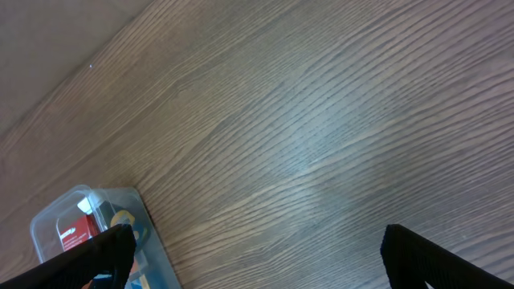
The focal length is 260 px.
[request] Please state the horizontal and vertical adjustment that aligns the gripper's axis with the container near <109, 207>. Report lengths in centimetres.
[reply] left: 22 centimetres, then down: 17 centimetres
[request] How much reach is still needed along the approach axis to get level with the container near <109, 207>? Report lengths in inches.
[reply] about 9 inches
